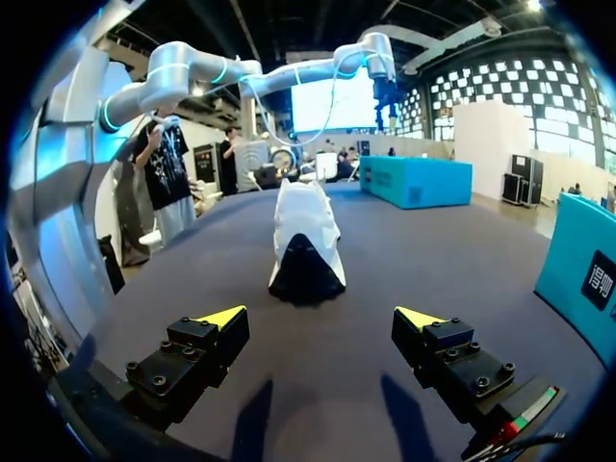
1. Which sits closer to the camera, the surface at <307, 228> or the surface at <243, 384>, in this frame?
[A] the surface at <307, 228>
[B] the surface at <243, 384>
B
2. Find the distance between the surface at <243, 384> and the surface at <481, 336>.
[A] 22.0cm
[B] 11.8cm
[C] 3.4cm
[D] 6.3cm
A
3. Could you work out the distance between the surface at <312, 256> and the surface at <307, 228>?
[A] 1.5cm
[B] 2.7cm
B
4. So how far is the surface at <251, 245> from the surface at <295, 161>?
[A] 198.7cm
[B] 316.3cm
[C] 124.8cm
B
5. the depth at the surface at <295, 161>?
[A] 324.2cm
[B] 588.0cm
[C] 178.7cm
A
6. What's the depth of the surface at <481, 336> in this frame?
[A] 13.3cm
[B] 8.0cm
A
